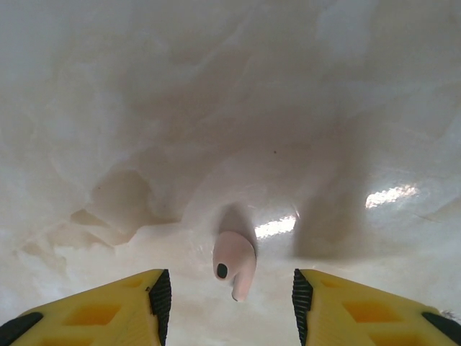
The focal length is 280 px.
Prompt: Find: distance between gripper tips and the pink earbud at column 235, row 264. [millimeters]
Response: 8 millimeters

